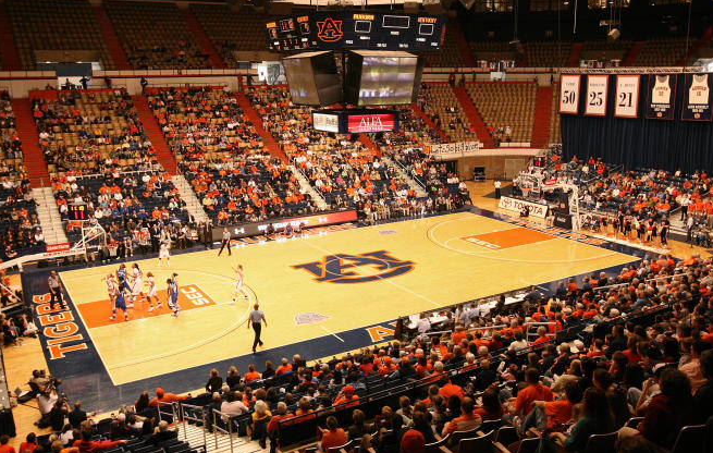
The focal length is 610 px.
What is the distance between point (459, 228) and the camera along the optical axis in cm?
2997

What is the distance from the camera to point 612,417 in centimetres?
521

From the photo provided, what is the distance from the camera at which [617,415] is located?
17.6 feet

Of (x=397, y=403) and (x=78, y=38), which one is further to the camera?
(x=78, y=38)

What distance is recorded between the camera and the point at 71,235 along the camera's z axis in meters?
27.5

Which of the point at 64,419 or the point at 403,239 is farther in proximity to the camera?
the point at 403,239

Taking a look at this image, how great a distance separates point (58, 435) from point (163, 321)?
318 inches

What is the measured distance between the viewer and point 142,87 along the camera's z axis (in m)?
38.6

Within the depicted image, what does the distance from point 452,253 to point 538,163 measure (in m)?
16.5

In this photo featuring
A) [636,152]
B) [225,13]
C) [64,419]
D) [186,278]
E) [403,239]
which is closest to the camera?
[64,419]

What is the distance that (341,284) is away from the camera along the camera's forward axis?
21.9 meters

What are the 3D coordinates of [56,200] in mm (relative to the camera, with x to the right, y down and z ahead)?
(-14008, -1247, 29336)

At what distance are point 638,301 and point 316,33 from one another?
33.8 ft

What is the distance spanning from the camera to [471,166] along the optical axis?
142 feet

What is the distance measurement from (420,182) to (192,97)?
1529cm

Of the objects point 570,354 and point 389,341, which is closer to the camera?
point 570,354

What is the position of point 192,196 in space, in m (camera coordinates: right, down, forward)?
(-8.36, -1.57, 31.57)

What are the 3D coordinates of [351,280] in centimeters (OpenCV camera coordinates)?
(-17, 195, 2243)

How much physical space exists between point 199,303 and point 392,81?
9764 millimetres

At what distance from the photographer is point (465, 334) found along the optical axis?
13314 millimetres

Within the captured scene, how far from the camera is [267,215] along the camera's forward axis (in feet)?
100

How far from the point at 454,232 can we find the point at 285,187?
378 inches

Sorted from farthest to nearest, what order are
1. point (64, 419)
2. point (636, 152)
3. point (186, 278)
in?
1. point (636, 152)
2. point (186, 278)
3. point (64, 419)
